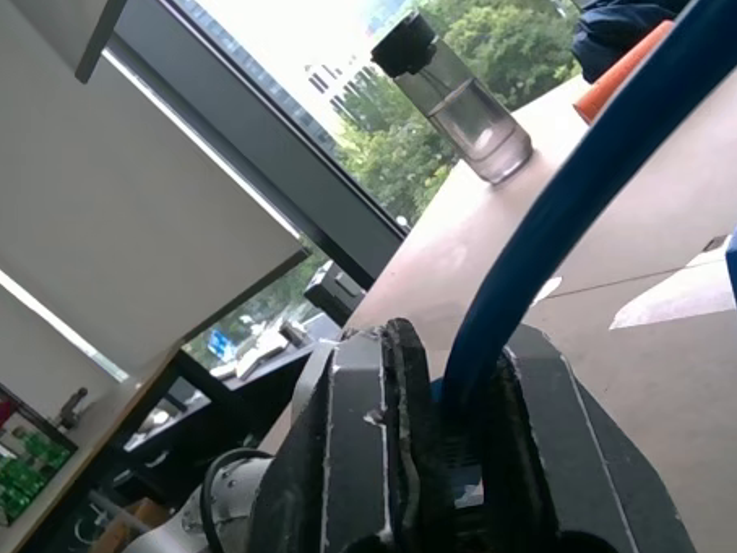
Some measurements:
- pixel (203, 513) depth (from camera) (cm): 33.3
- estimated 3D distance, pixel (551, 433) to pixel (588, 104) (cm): 52.6
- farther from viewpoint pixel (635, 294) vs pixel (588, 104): pixel (588, 104)
